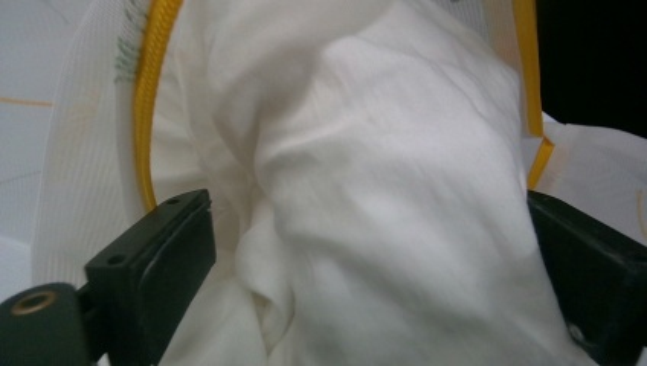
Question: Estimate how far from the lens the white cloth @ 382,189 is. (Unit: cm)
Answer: 7.1 cm

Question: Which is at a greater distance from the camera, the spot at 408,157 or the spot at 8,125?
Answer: the spot at 8,125

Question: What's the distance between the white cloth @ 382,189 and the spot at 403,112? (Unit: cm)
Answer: 1.9 cm

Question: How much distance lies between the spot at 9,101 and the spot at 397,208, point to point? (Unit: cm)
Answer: 25.0 cm

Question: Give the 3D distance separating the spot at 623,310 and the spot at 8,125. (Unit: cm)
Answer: 27.6 cm

